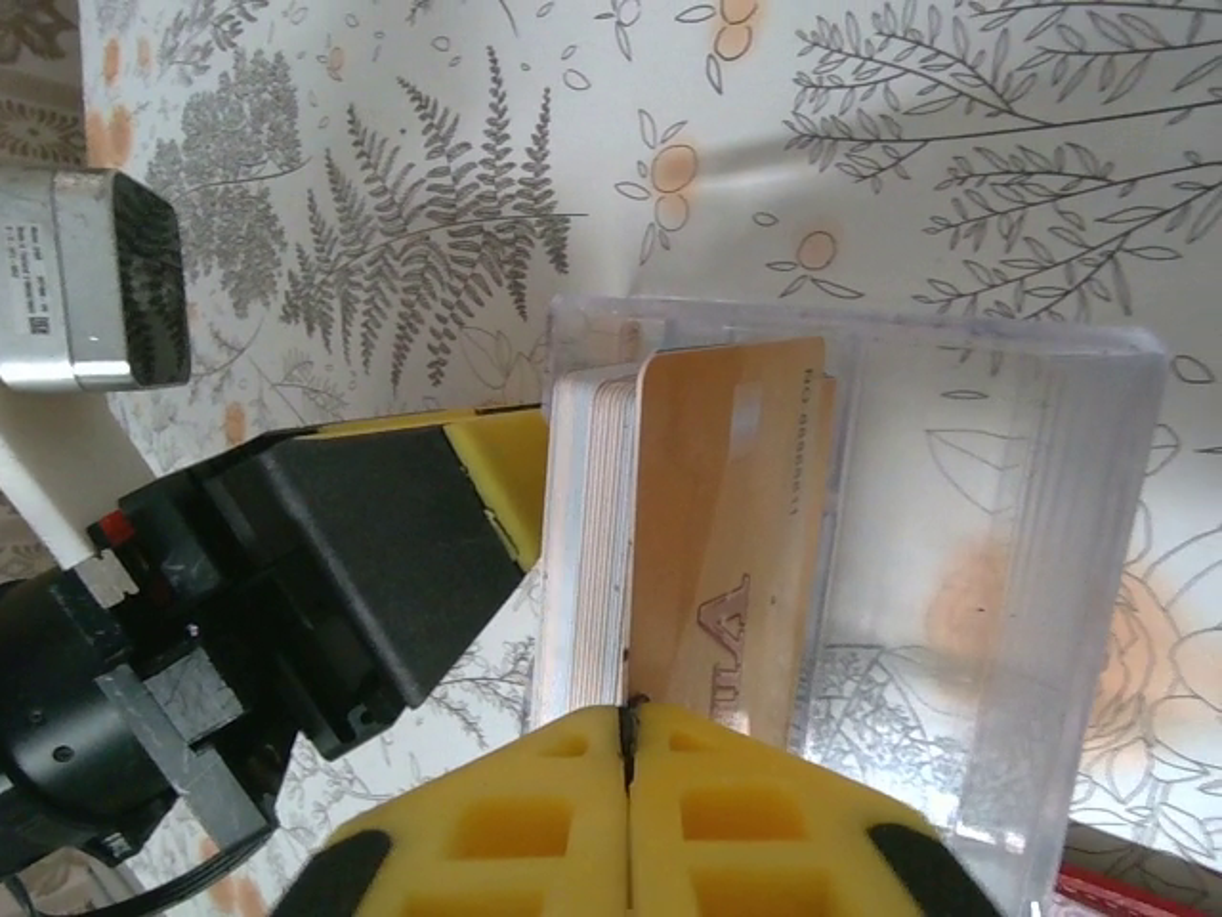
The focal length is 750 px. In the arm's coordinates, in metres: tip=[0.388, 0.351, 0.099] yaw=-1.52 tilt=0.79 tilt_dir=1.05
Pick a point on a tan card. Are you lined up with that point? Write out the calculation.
Tan card: at (736, 419)
Where the gripper would land if it went straight down: (718, 693)
Offset right in the picture ≈ 0.002 m
Offset up in the picture ≈ 0.040 m
Picture right, in the arm's axes = (cos(yaw), sin(yaw)) = (cos(-1.52), sin(-1.52)) = (0.051, -0.999)
Picture up, in the arm's axes = (-sin(yaw), cos(yaw)) = (0.999, 0.051)
Move = offset right × picture right + offset up × picture up = 0.002 × (0.051, -0.999) + 0.040 × (0.999, 0.051) = (0.040, 0.000) m
Target = tip + move = (0.388, 0.351) + (0.040, 0.000) = (0.428, 0.351) m
Length of the move = √(0.040² + 0.000²) = 0.040 m
Lined up (within 0.02 m)? 0.040 ≥ 0.02, so no
